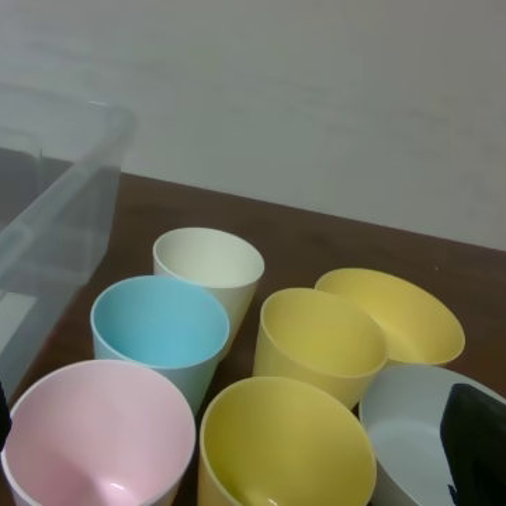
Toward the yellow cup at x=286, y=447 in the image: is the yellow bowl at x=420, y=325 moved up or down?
Down

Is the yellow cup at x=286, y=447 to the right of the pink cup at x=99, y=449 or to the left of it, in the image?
Right

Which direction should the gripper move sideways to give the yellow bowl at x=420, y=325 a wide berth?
Left

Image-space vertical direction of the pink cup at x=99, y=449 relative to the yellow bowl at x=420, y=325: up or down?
Down

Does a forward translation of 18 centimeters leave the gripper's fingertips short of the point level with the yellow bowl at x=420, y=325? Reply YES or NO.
YES

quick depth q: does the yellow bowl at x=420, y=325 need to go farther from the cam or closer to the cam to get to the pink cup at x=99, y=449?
Closer

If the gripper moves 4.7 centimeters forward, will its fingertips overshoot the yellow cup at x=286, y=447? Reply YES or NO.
NO

